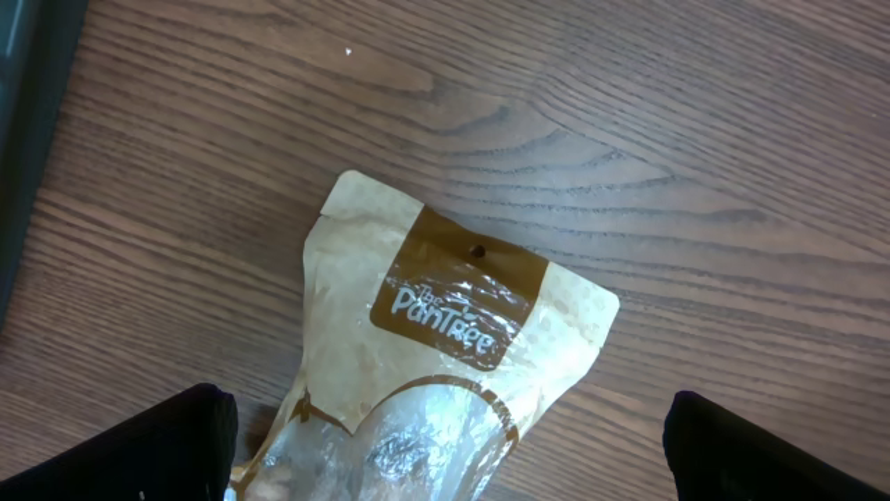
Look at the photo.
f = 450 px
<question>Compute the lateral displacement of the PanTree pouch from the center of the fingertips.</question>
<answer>It's 0.004 m right.</answer>
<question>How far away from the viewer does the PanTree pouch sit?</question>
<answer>About 0.217 m from the camera.</answer>
